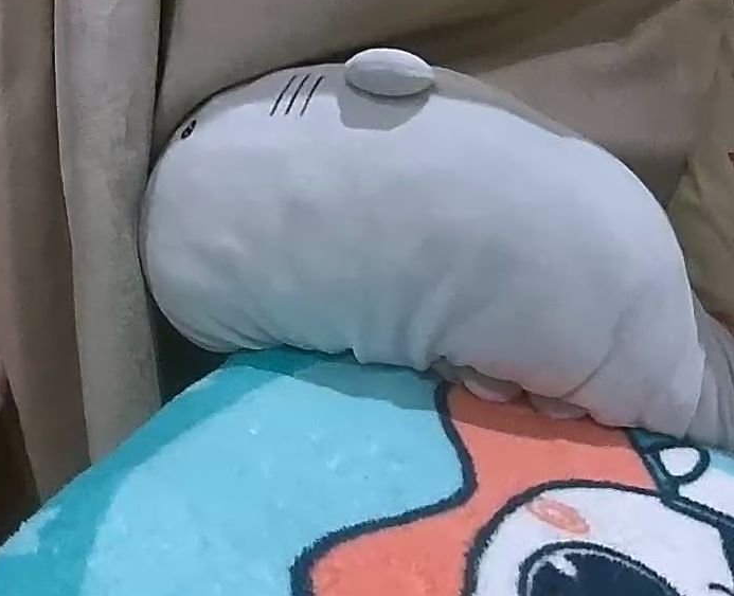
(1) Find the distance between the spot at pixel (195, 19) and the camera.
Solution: 41.7 centimeters
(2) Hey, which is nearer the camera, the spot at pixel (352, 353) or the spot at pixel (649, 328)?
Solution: the spot at pixel (649, 328)
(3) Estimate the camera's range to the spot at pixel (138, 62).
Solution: 41.4 centimeters
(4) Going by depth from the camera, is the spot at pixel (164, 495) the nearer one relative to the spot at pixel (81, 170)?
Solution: yes
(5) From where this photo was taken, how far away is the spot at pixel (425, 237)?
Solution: 35.7 centimeters
